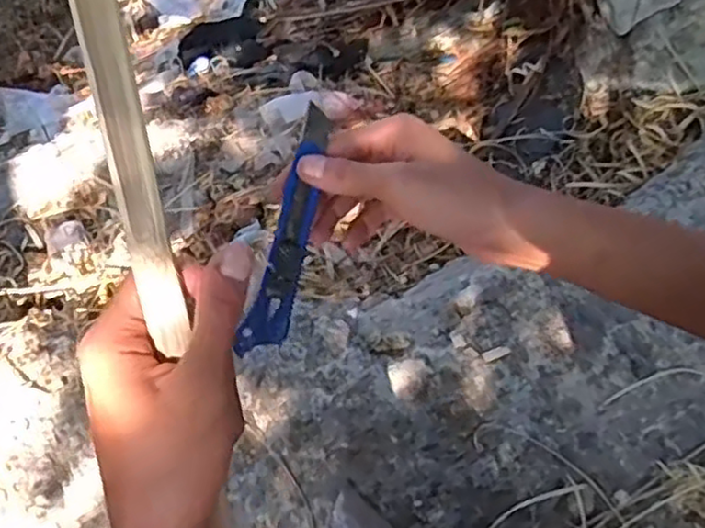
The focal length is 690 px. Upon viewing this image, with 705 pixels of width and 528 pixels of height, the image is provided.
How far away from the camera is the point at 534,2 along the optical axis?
3.842 feet

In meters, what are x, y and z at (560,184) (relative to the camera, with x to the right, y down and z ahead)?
(0.313, -0.123, 1.083)

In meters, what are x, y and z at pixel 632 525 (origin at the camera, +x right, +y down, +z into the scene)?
(0.291, 0.274, 0.768)

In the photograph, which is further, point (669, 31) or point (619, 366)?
point (669, 31)

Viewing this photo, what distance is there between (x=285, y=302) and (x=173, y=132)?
0.933m

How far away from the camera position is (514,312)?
32.37 inches

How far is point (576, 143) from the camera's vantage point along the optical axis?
43.17 inches

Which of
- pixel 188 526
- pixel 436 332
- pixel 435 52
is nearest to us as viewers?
pixel 188 526

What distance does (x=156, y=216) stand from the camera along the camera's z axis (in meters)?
0.300

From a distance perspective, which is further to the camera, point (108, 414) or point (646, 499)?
point (646, 499)

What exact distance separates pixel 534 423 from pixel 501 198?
18.06 inches

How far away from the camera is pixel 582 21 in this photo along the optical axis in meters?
1.073

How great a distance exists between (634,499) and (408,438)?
245 millimetres

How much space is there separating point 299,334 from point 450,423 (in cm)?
20.5

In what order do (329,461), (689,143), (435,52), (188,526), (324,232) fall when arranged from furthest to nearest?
1. (435,52)
2. (689,143)
3. (329,461)
4. (324,232)
5. (188,526)

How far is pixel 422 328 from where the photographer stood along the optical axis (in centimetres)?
86.8

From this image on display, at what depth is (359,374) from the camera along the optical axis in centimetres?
79.6

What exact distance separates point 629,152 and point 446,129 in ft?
0.980

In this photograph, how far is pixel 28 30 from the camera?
5.982ft

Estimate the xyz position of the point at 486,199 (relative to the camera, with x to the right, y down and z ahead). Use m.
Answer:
(0.075, -0.037, 0.397)

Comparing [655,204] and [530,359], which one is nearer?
[530,359]

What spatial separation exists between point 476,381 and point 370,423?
0.127 meters

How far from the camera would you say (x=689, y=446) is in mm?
796
